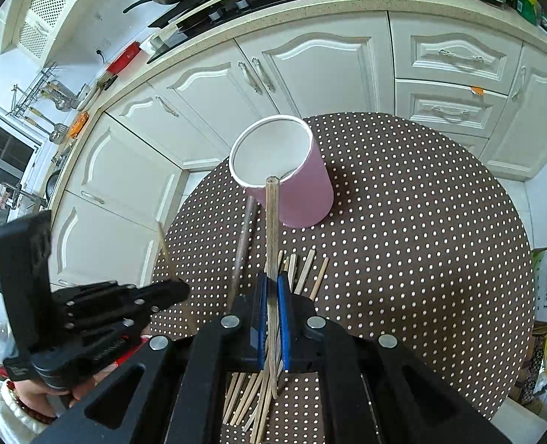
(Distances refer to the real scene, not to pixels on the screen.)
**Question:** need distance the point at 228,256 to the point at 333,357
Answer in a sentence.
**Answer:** The straight-line distance between the point at 228,256 and the point at 333,357 is 25.2 cm.

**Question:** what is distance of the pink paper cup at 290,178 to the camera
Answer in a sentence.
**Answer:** The range from the camera to the pink paper cup at 290,178 is 17.8 cm.

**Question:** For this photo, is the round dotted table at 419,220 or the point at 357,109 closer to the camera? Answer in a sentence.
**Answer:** For the round dotted table at 419,220 versus the point at 357,109, closer to the camera is the round dotted table at 419,220.

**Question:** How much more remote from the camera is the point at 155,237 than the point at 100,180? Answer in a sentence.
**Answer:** With the point at 100,180 set to zero depth, the point at 155,237 sits at 36.0 cm.

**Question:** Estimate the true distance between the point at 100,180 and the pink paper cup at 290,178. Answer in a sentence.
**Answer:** The distance separating the point at 100,180 and the pink paper cup at 290,178 is roughly 109.9 cm.

